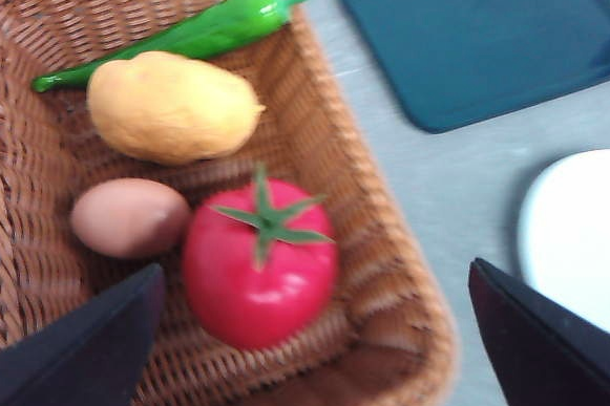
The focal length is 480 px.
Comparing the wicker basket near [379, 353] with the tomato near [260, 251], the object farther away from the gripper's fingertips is the wicker basket.
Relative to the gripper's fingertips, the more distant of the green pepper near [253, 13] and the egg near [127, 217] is the green pepper.
